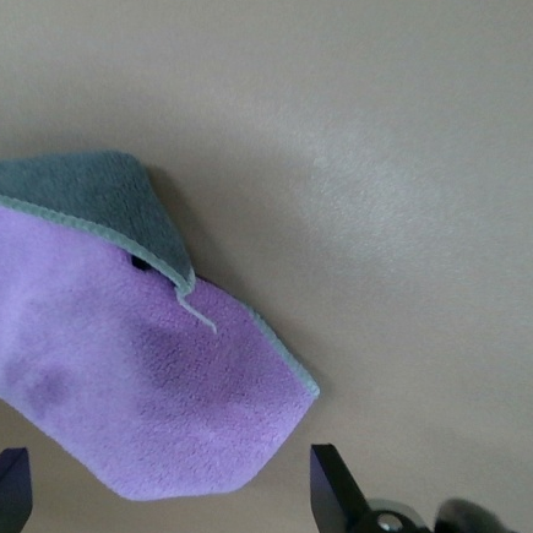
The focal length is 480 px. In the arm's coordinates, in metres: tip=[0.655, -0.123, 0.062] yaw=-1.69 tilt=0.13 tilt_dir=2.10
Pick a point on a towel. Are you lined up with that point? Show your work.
Towel: pixel (41, 272)
Where the gripper would land: (187, 394)
Error right in the image ≈ -0.068 m
Error up in the image ≈ 0.051 m
Image right, in the arm's axes = (cos(yaw), sin(yaw)) = (cos(-1.69), sin(-1.69)) = (-0.119, -0.993)
Image up, in the arm's axes = (-sin(yaw), cos(yaw)) = (0.993, -0.119)
Move = error right * image right + error up * image up = -0.068 * (-0.119, -0.993) + 0.051 * (0.993, -0.119) = (0.059, 0.061) m
Target = tip + move = (0.655, -0.123) + (0.059, 0.061) = (0.714, -0.062) m
Distance to move = sqrt(0.059^2 + 0.061^2) = 0.085 m
Lined up (within 0.02 m)? 0.085 >= 0.02, so no
